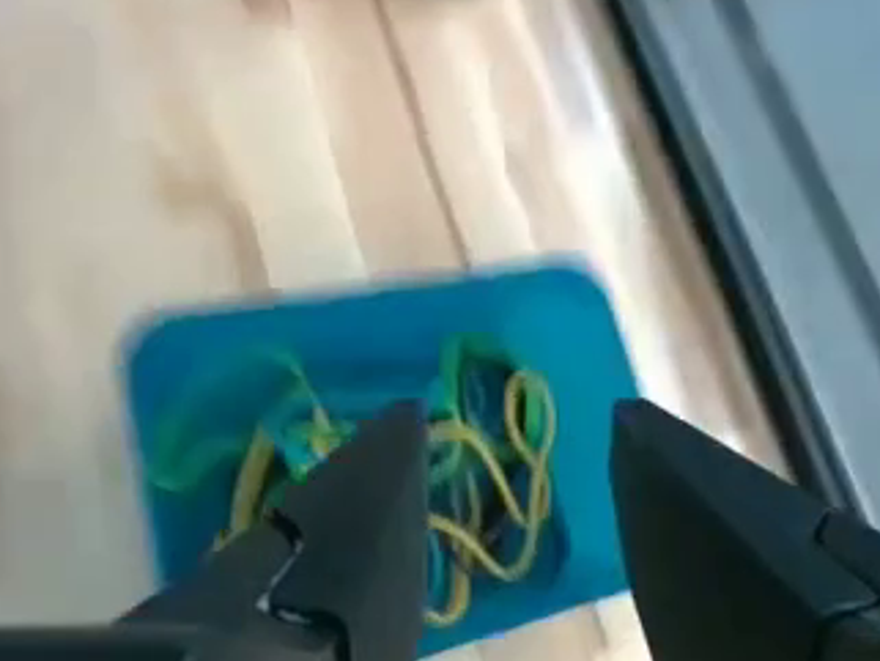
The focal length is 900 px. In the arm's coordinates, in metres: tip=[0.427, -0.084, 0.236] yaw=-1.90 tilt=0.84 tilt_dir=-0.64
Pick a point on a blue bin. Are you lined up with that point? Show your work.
Blue bin: at (365, 335)
Going straight down, the gripper lands at: (263, 614)
Error right in the picture ~ 0.027 m
Error up in the picture ~ 0.101 m
Picture right, in the arm's axes = (cos(yaw), sin(yaw)) = (cos(-1.90), sin(-1.90)) = (-0.323, -0.946)
Picture up, in the arm's axes = (-sin(yaw), cos(yaw)) = (0.946, -0.323)
Move = error right * picture right + error up * picture up = 0.027 * (-0.323, -0.946) + 0.101 * (0.946, -0.323) = (0.087, -0.058) m
Goal = tip + move = (0.427, -0.084) + (0.087, -0.058) = (0.514, -0.142) m
Distance to move = sqrt(0.087**2 + (-0.058)**2) = 0.105 m
Lined up (within 0.02 m)? 0.105 >= 0.02, so no
